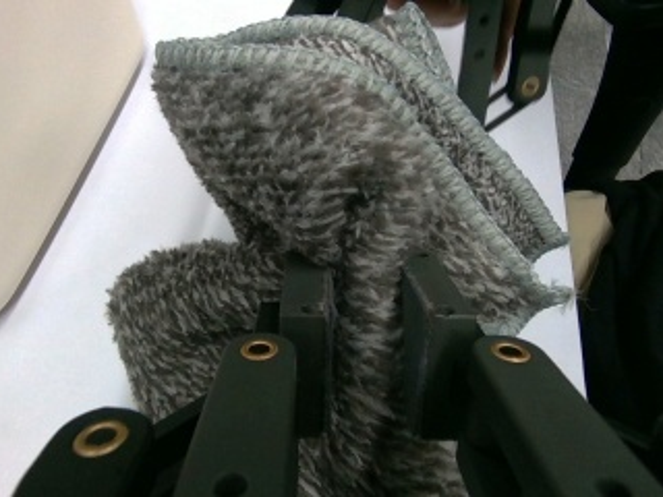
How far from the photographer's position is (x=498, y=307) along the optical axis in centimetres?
10.4

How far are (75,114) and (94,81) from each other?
27mm

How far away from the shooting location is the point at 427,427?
0.08 meters

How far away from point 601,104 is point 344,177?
0.48m

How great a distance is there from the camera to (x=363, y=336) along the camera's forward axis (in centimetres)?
9.2

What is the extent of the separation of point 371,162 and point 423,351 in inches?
1.43

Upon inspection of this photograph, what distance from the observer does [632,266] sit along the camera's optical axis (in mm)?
343

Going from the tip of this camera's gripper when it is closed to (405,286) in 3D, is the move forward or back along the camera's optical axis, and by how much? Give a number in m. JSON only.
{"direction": "back", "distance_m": 0.024}

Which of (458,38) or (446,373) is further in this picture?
(458,38)

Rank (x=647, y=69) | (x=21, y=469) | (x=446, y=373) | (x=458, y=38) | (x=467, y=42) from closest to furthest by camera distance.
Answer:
(x=446, y=373), (x=467, y=42), (x=21, y=469), (x=458, y=38), (x=647, y=69)

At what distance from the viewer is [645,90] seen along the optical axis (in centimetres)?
43.4

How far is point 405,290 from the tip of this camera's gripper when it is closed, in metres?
0.03

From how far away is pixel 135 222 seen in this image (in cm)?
27.1

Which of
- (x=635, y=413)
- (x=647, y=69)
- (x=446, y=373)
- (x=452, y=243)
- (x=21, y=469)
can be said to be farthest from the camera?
(x=647, y=69)

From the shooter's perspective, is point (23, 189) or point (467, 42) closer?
point (467, 42)

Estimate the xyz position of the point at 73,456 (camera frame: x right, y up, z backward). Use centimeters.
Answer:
(-3.1, -2.5, -5.2)

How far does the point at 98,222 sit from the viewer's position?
10.63 inches

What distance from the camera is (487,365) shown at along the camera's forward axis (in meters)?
0.07

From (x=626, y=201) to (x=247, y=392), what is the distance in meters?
0.42

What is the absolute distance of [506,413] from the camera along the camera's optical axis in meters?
0.06

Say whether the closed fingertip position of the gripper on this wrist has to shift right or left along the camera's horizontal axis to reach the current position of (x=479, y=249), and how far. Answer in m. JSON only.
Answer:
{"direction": "right", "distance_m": 0.027}

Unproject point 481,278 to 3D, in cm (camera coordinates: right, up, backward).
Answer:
(3.3, -0.7, -10.1)

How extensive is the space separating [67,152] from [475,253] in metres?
0.25

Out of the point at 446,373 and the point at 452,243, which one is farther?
the point at 452,243

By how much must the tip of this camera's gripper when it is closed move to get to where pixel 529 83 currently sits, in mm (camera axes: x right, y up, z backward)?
(59, 62, -36)

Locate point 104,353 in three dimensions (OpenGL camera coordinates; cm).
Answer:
(-12.1, -5.6, -23.5)
